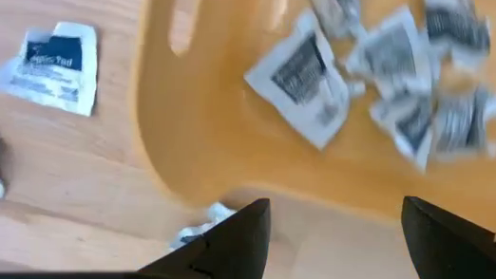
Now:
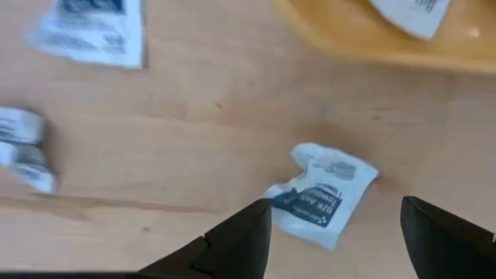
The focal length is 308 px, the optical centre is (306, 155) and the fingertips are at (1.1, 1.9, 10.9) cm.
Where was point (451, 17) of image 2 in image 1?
[345, 132]
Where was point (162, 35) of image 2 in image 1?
[111, 93]
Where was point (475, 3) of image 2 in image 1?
[366, 125]
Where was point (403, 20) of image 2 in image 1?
[303, 129]
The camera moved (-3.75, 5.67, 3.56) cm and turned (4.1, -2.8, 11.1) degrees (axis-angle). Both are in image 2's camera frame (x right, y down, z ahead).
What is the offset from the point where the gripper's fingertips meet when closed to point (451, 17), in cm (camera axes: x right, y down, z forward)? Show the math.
Same point in image 1: (345, 132)
Lens distortion: small
Without the rotation = (345, 132) rotated by (-4.1, 2.8, -11.1) degrees = (357, 145)
Parallax in y = 145 - 17 = 128 px
Pixels from centre = 145 - 155 = -10 px
Depth = (focal length · move down - pixels from centre · move ahead) / parallax = (308 · 5.67 - (-10) · 3.56) / 128 = (1746.36 - (-35.6)) / 128 = 1781.96 / 128 = 13.9 cm
Right of the camera ≈ 6.7 cm
Down from the camera ≈ -6.4 cm
From the fingertips = (right, down, depth) - fingertips = (6.7, -6.4, 13.9) - (1.1, 1.9, 10.9) = (5.6, -8.3, 3.0) cm
Would the fingertips close on that exact spot? no
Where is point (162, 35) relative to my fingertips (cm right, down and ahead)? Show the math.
Same point in image 1: (111, 93)
Lens distortion: small
Without the rotation = (111, 93) rotated by (-4.1, 2.8, -11.1) degrees = (127, 153)
Parallax in y = 153 - 35 = 118 px
Pixels from centre = 153 - 155 = -2 px
Depth = (focal length · move down - pixels from centre · move ahead) / parallax = (308 · 5.67 - (-2) · 3.56) / 118 = (1746.36 - (-7.12)) / 118 = 1753.48 / 118 = 14.9 cm
Right of the camera = (x - centre x) · depth / focal length = (162 - 306) · 14.9 / 308 = -7.0 cm
Down from the camera = (y - centre y) · depth / focal length = (35 - 155) · 14.9 / 308 = -5.8 cm
From the fingertips = (right, down, depth) - fingertips = (-7.0, -5.8, 14.9) - (1.1, 1.9, 10.9) = (-8.1, -7.7, 4.0) cm
Would the fingertips close on that exact spot? no
